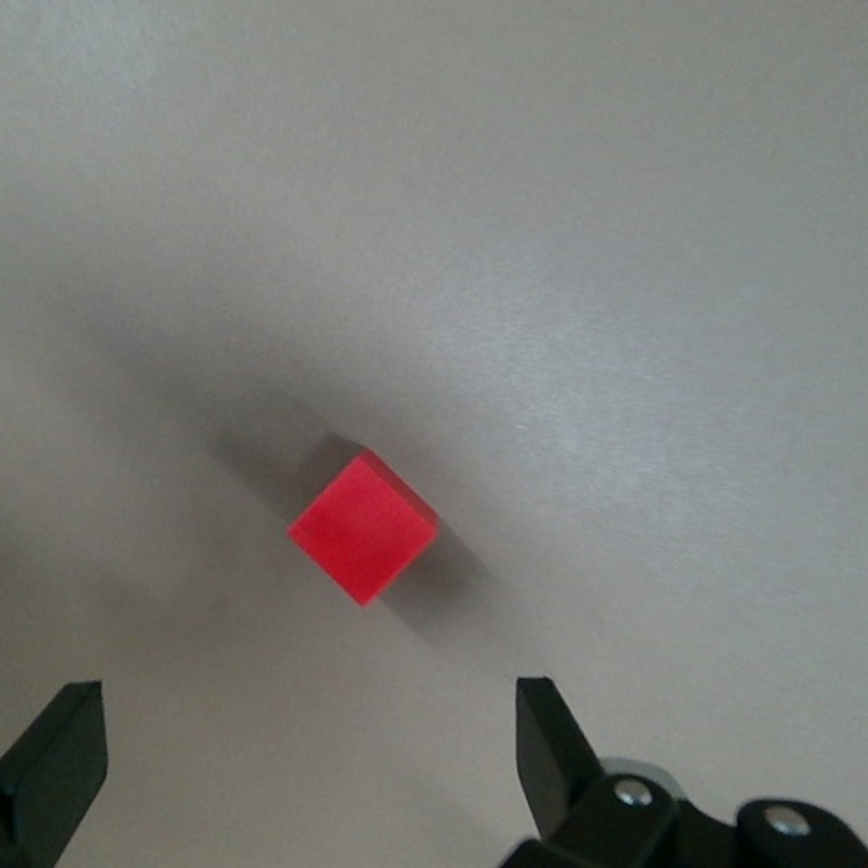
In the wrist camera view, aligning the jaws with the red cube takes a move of 1.4 cm right and 2.2 cm up.
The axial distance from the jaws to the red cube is 6.6 cm.
